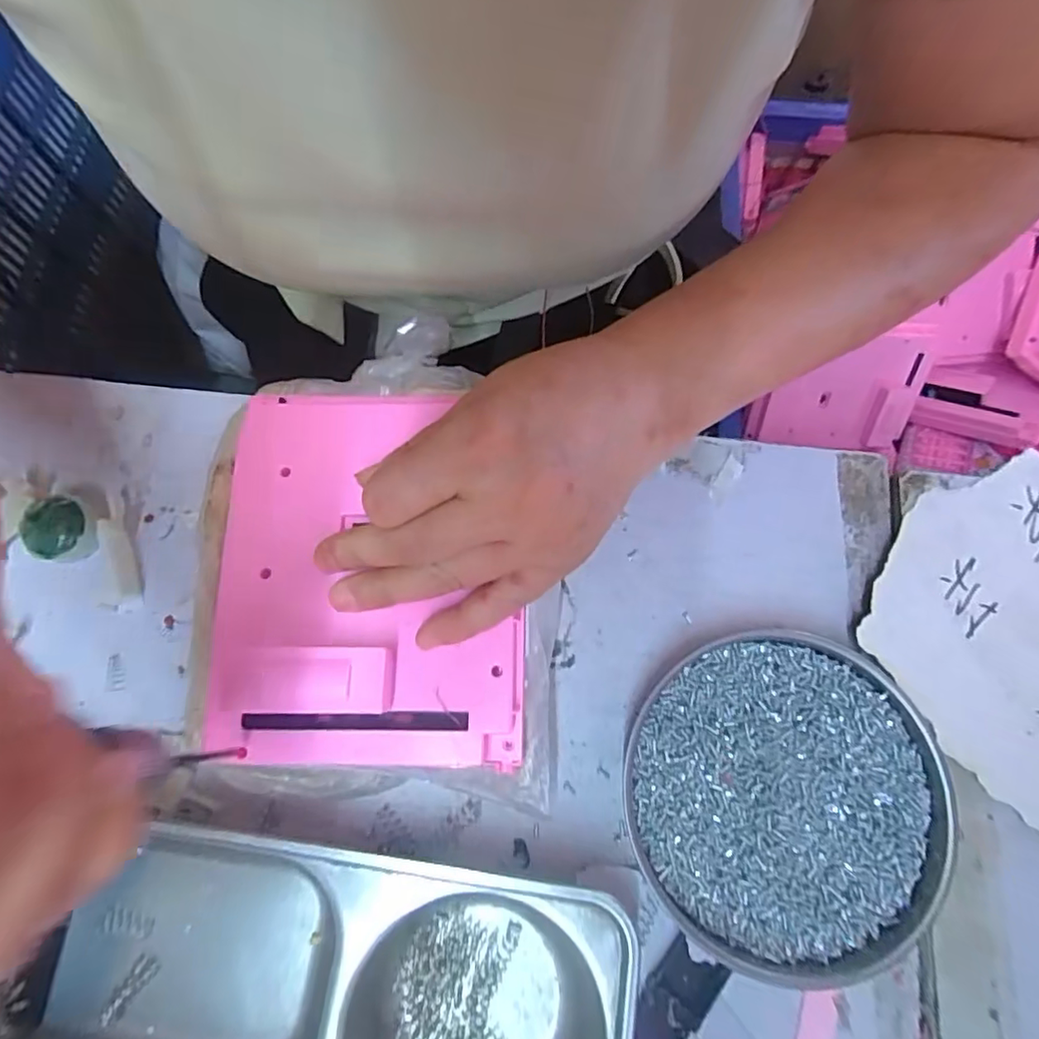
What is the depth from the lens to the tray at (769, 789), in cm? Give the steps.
Edges: (790, 632), (790, 989)
Actual size across the view ~ 15.9 cm
Size in pixels = 989 - 632 = 357 px
Focal length ~ 580 px
Depth = focal length * actual size / size in pixels = 580 * 15.9 / 357 = 25.8 cm
